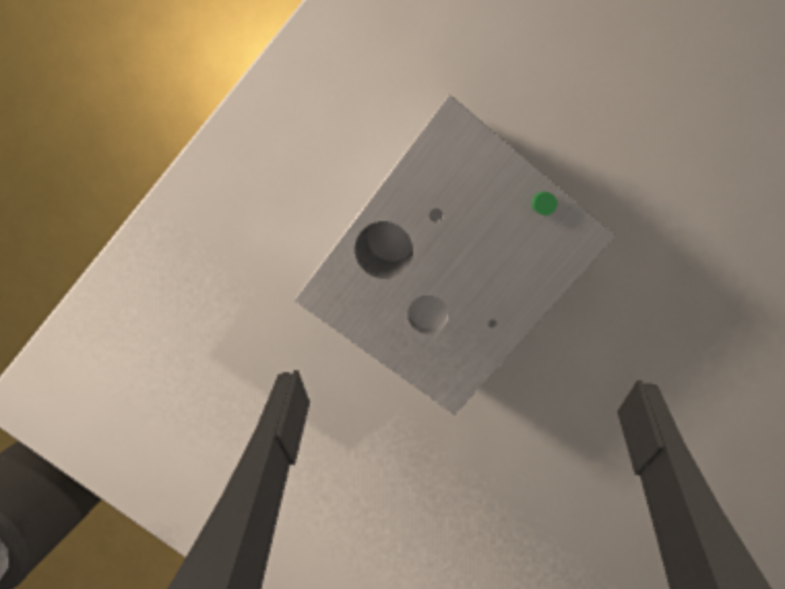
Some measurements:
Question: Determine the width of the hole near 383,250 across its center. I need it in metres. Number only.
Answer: 0.03

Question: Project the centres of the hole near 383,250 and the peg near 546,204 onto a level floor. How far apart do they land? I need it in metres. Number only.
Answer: 0.09

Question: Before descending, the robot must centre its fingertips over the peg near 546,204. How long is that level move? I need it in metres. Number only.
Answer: 0.06

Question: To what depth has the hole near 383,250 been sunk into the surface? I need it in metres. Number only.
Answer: 0.04

